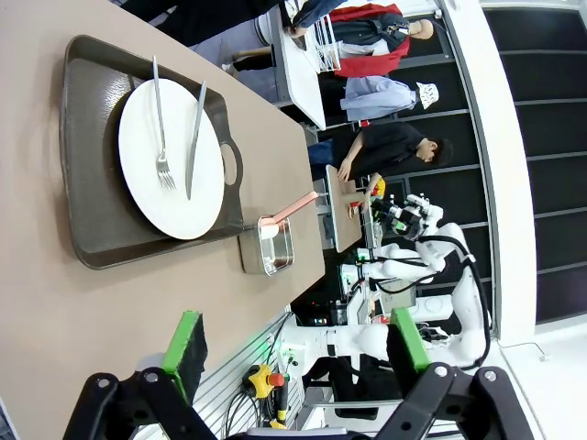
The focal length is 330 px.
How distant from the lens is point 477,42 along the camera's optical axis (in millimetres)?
3694

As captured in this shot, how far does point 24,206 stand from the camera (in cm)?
26.0

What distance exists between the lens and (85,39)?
30.8 cm

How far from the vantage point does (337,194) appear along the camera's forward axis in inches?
89.21

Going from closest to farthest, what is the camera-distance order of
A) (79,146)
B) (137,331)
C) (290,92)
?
(79,146) → (137,331) → (290,92)

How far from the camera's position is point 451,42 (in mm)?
3938

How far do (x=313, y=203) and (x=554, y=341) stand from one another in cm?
458.6

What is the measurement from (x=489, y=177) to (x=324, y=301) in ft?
10.992

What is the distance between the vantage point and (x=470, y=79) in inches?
151.24

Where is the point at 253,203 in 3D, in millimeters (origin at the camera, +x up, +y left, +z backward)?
(52, 91, -775)

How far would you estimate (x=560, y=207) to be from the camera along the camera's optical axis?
368.1 centimetres

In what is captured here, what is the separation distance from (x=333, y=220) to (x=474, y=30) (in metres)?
3.913

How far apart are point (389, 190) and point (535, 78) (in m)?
2.847

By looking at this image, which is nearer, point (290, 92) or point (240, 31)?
point (290, 92)

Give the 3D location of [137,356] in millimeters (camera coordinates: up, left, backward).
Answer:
(-171, 202, -379)

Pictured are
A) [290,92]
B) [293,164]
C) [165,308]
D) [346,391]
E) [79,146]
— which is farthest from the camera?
[346,391]

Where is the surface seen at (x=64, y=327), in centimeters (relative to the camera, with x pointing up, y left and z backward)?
(-11.0, 24.3, -28.6)

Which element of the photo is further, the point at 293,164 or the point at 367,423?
the point at 367,423

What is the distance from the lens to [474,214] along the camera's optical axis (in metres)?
4.289

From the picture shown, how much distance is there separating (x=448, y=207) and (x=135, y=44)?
4682 millimetres

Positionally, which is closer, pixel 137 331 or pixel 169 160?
pixel 137 331

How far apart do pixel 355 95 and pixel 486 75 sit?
2.644m

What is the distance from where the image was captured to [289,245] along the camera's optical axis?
82.6cm
